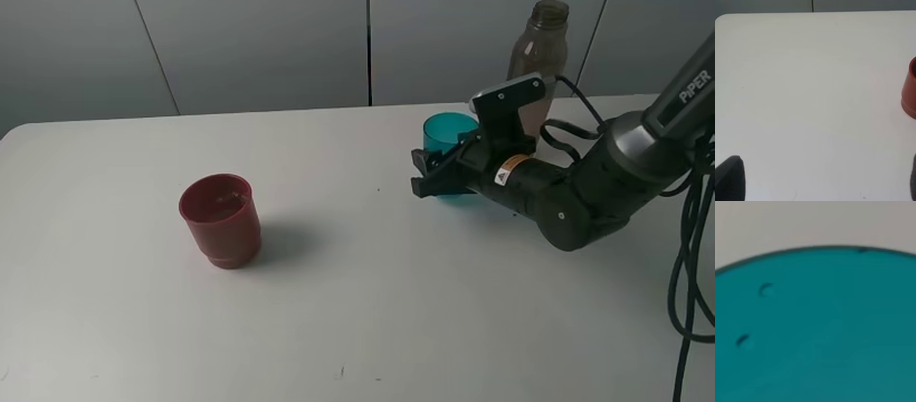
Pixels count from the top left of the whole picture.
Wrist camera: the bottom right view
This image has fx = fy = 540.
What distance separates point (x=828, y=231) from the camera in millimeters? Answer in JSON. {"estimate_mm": 279}
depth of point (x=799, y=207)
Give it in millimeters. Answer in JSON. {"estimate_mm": 294}
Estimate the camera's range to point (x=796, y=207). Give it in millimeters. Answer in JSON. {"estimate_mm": 293}
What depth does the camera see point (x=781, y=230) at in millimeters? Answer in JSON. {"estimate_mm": 280}
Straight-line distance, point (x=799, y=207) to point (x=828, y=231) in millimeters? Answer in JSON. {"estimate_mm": 27}
